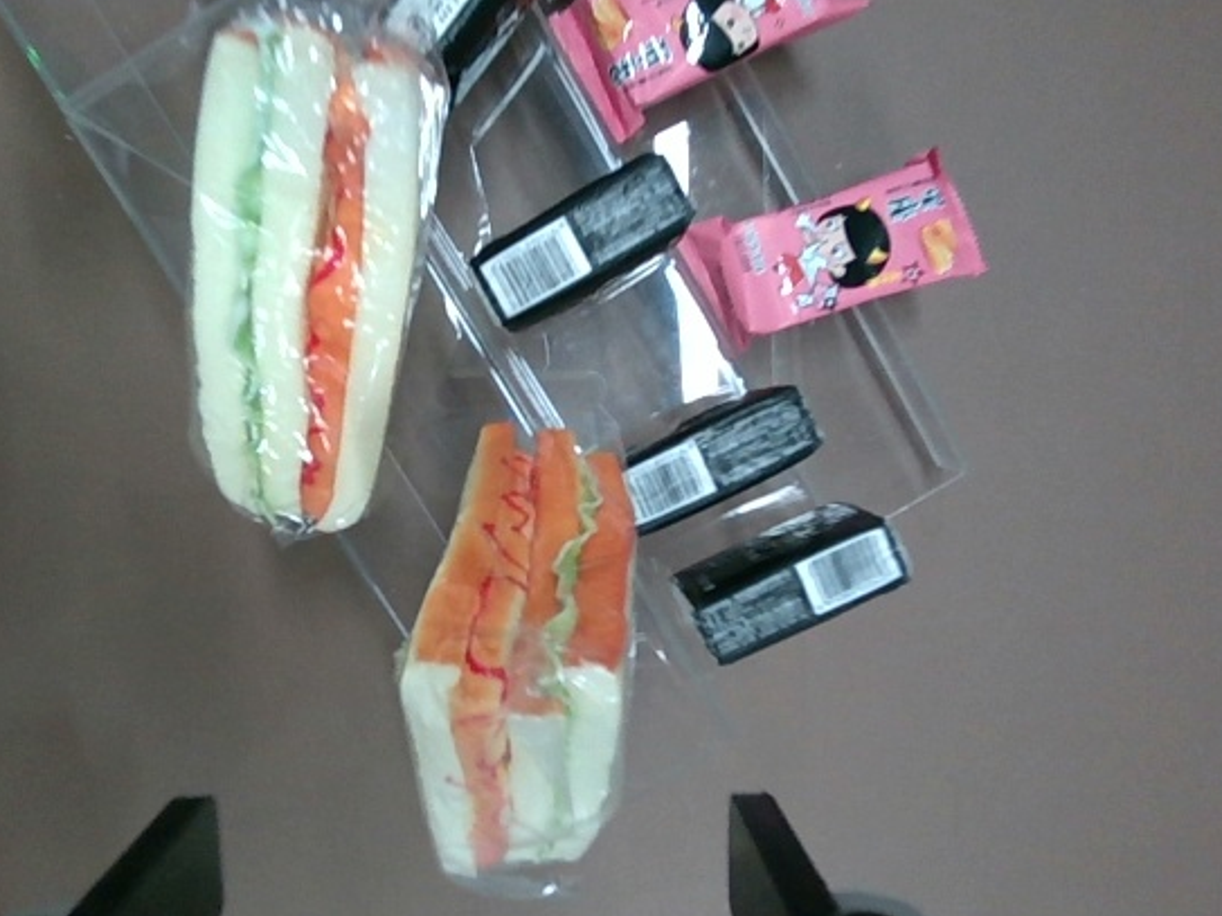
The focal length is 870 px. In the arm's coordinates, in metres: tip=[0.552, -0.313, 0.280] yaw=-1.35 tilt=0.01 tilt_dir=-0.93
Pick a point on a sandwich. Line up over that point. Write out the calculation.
Sandwich: at (516, 649)
Spot straight below the gripper: (491, 730)
Error right in the picture ~ 0.006 m
Error up in the picture ~ 0.017 m
Picture right, in the arm's axes = (cos(yaw), sin(yaw)) = (cos(-1.35), sin(-1.35)) = (0.219, -0.976)
Picture up, in the arm's axes = (-sin(yaw), cos(yaw)) = (0.976, 0.219)
Move = error right * picture right + error up * picture up = 0.006 * (0.219, -0.976) + 0.017 * (0.976, 0.219) = (0.018, -0.002) m
Target = tip + move = (0.552, -0.313) + (0.018, -0.002) = (0.570, -0.315) m
Length of the move = sqrt(0.018**2 + (-0.002)**2) = 0.018 m
Lined up before the move (within 0.02 m)? 0.018 < 0.02, so yes
